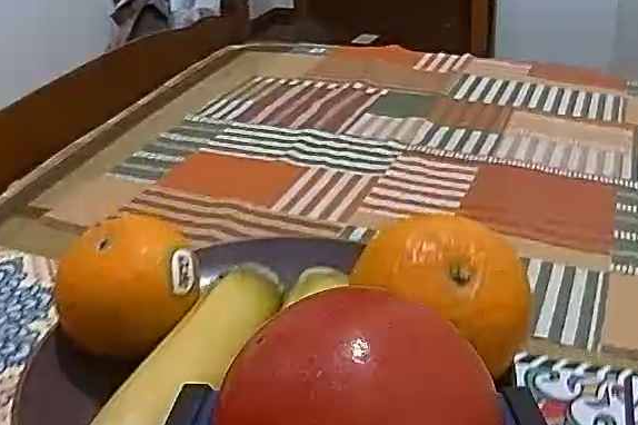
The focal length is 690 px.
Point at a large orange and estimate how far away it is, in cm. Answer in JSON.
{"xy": [454, 266], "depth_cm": 22.8}
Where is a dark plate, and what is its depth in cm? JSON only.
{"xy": [65, 386], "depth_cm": 26.0}
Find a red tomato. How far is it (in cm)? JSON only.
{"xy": [360, 422], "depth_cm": 9.2}
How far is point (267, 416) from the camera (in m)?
0.096
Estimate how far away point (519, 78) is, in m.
1.169
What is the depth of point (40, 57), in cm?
165.7
